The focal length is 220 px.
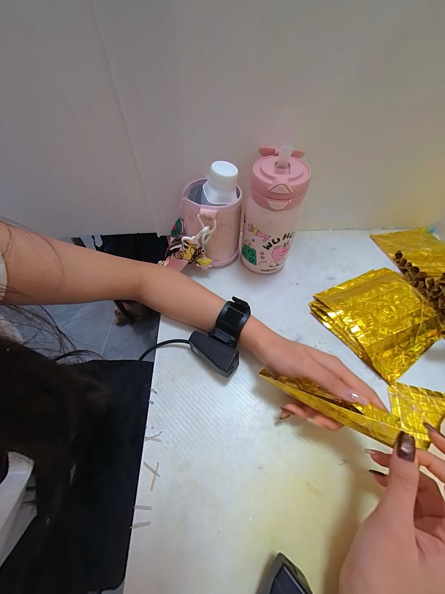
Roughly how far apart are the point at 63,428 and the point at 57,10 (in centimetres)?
51.9

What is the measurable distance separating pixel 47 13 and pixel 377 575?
1.922 feet

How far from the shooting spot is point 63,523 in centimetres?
29.6

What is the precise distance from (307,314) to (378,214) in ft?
0.900

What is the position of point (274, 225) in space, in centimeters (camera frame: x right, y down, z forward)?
(7.3, -9.9, 30.9)

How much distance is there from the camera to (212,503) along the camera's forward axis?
0.222 meters

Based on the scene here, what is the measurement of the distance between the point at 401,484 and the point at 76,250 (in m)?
0.379

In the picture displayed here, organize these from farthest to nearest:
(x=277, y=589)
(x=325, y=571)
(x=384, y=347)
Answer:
1. (x=384, y=347)
2. (x=325, y=571)
3. (x=277, y=589)

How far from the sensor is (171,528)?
0.698ft

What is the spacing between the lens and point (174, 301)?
0.311 meters

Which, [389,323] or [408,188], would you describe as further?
[408,188]

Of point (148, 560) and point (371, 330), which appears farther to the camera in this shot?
point (371, 330)

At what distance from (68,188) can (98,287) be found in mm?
239

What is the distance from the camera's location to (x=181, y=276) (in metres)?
0.330

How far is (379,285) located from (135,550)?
449 mm

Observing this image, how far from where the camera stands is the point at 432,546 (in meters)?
0.151

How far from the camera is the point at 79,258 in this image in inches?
10.26

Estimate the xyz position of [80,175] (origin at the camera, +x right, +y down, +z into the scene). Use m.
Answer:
(-0.243, -0.208, 0.378)

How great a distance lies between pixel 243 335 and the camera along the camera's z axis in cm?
28.5

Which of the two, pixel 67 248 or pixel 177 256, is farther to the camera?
pixel 177 256

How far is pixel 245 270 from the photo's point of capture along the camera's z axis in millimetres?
417

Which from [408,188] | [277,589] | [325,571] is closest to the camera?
[277,589]

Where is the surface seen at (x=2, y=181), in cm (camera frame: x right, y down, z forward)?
(-36.1, -18.9, 36.4)
